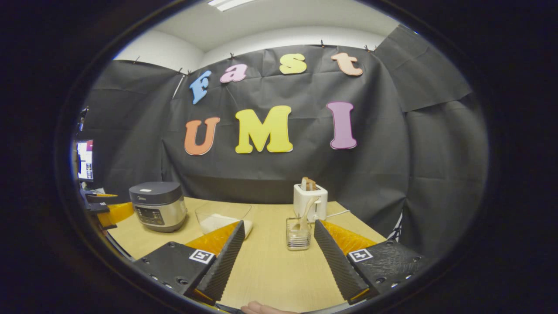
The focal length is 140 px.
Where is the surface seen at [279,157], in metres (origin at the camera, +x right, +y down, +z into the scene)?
(0.018, -0.084, 0.796)

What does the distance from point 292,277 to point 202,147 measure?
3.166 ft

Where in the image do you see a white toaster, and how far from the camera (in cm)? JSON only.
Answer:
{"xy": [300, 198], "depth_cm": 59.0}

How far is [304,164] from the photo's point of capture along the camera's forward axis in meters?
0.77

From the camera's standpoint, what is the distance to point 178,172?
939 mm

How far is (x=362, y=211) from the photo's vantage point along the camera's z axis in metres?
0.73

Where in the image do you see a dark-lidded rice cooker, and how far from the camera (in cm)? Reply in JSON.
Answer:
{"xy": [158, 211], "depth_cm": 35.7}

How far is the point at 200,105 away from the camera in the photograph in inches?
35.27

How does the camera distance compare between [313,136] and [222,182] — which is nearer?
[313,136]

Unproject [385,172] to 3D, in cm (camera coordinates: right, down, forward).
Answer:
(63.6, 1.7, 66.2)

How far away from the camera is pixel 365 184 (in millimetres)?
721

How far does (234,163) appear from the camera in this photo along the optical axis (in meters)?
0.85

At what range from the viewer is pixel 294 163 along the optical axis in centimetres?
78.1

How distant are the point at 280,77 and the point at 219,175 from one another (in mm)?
845

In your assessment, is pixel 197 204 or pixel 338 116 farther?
pixel 197 204

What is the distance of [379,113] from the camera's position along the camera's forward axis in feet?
2.07

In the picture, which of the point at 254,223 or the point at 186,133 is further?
the point at 186,133

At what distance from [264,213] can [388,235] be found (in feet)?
2.91

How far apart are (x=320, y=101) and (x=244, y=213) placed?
0.83 metres

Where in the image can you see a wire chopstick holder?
(298, 233)
